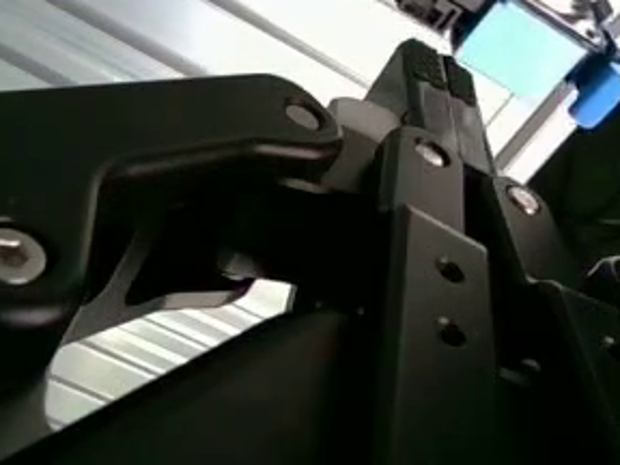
deeper object, the spot at (367, 50) vs the spot at (231, 132)	the spot at (367, 50)
depth reading for the spot at (110, 93)	0.099 m
the spot at (44, 24) distance to camera	0.389 m
the spot at (57, 16) depth (from camera)	0.386 m
the spot at (588, 358) depth value	0.091 m
distance camera to the spot at (1, 237)	0.076 m
